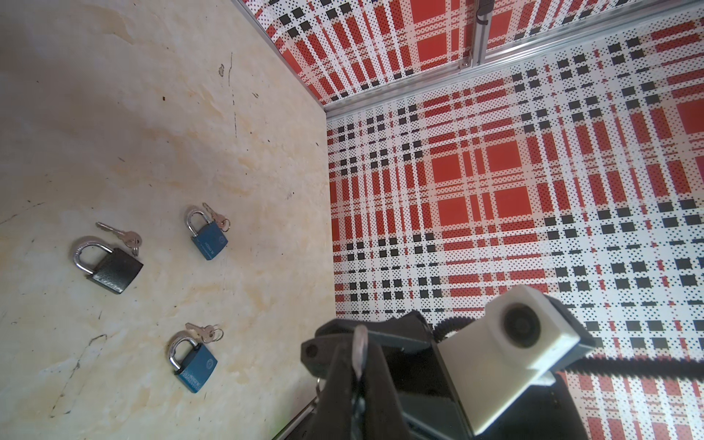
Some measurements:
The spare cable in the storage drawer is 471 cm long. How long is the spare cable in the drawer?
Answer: 471 cm
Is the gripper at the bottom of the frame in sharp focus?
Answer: No, it's a bit blurry
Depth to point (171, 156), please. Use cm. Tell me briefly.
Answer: Roughly 30.8 cm from the viewpoint.
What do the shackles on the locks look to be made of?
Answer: Shiny metal
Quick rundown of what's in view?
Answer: Three padlocks with keys on a pale worn surface, a red, white and black plaid panel, and part of the gripper.
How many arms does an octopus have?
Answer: An octopus has eight arms.
